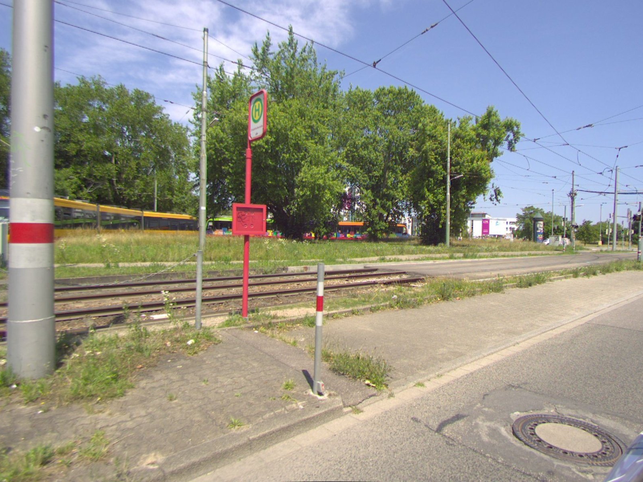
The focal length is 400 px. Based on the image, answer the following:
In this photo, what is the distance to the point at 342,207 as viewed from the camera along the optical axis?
58.9m

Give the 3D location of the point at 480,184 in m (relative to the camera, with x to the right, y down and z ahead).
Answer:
(16.48, -5.56, 40.70)

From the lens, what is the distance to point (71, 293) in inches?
370

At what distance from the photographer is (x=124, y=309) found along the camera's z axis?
7356mm

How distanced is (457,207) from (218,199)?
24.5 m

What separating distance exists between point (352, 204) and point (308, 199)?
70.5 feet

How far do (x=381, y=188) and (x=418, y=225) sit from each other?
634cm

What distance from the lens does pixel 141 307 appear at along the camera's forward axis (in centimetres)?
754

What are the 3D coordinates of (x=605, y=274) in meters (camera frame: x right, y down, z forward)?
(11.47, 1.32, 15.81)

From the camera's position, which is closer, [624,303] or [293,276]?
[624,303]

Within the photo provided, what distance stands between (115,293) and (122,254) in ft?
22.7

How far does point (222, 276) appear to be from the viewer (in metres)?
12.5

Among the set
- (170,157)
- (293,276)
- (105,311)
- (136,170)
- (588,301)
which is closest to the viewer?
(105,311)

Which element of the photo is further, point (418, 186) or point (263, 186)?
point (263, 186)

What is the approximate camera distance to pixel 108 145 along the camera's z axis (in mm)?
58491

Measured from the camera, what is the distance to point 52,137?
207 feet

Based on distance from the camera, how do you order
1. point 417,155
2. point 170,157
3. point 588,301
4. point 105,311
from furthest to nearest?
1. point 170,157
2. point 417,155
3. point 588,301
4. point 105,311

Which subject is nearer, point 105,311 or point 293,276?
point 105,311

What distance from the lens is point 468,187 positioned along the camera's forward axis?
1385 inches

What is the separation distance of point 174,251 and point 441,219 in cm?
2817

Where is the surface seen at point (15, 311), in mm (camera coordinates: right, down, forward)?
(-5121, 1144, 6848)

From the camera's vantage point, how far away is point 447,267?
55.2 feet

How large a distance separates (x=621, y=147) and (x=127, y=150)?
60.2 m
